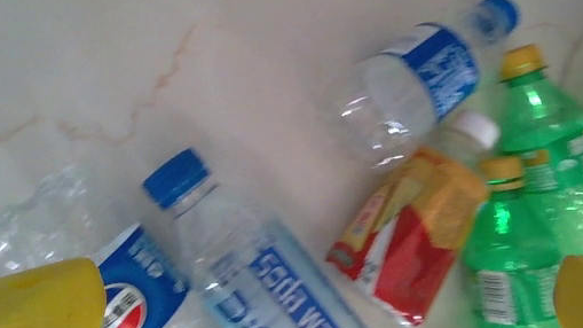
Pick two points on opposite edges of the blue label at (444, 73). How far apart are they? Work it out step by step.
True size ≈ 5.0 cm
Edge pixels: (412, 33), (465, 98)
Size in pixels = √((465 - 412)² + (98 - 33)²) = 84 px
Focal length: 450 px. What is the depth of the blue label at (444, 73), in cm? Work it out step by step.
Depth = focal length × true size / size in pixels = 450 × 5.0 / 84 = 26.8 cm
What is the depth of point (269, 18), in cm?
29.1
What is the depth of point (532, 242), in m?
0.268
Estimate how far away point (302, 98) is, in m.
0.292
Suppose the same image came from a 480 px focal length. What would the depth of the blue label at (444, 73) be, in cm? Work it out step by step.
Depth = focal length × true size / size in pixels = 480 × 5.0 / 84 = 28.6 cm
